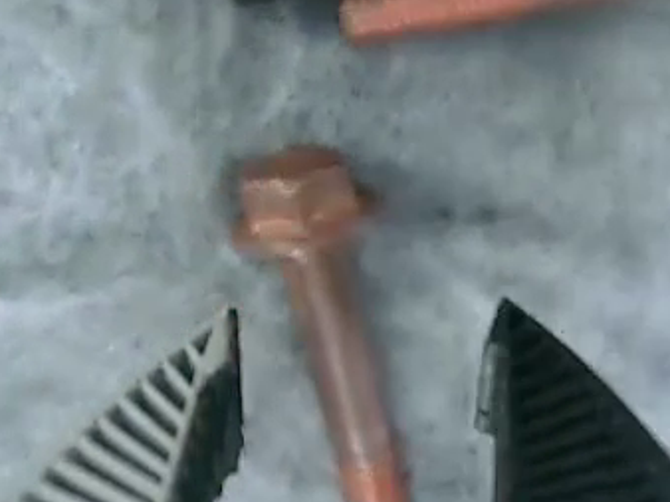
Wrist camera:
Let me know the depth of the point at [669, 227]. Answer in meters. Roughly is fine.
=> 0.14
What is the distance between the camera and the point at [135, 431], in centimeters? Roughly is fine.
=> 10
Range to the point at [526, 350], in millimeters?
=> 119
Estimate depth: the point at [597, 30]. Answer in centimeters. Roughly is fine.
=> 13
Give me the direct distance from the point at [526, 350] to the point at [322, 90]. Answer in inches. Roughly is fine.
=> 2
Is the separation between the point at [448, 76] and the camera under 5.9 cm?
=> No
